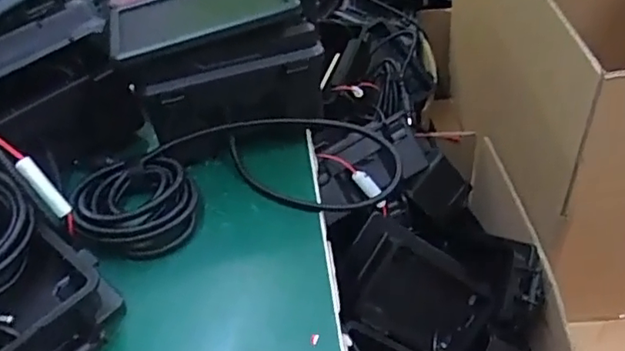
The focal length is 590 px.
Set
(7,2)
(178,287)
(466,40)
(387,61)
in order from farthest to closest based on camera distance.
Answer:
(466,40), (387,61), (7,2), (178,287)

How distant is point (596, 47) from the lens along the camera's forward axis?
3.843ft

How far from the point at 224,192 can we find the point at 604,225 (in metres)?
0.476

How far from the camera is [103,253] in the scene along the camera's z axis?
50.5cm

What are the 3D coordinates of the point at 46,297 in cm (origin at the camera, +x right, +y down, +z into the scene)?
(-19.8, 9.1, 45.5)

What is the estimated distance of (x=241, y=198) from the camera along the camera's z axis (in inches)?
21.85

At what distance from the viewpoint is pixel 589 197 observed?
27.72 inches

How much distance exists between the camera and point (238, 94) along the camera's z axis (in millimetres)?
541

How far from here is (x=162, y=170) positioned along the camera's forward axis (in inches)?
21.60

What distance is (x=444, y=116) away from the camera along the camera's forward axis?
1206 mm

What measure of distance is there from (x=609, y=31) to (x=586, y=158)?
2.022 feet

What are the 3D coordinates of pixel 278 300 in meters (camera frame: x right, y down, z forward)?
(-0.027, 0.100, 0.482)

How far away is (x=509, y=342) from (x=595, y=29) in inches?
27.51

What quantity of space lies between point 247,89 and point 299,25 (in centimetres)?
7.7

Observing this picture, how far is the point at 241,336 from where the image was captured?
46.2 centimetres

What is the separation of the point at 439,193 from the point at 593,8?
563 millimetres

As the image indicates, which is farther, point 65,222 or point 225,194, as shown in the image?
point 225,194

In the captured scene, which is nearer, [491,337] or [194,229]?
[194,229]

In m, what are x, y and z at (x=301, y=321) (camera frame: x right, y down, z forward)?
(-0.008, 0.112, 0.463)

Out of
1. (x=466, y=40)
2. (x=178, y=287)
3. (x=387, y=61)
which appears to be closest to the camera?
(x=178, y=287)

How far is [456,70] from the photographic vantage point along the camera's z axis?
1158mm

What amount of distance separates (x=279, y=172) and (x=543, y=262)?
37.7 cm
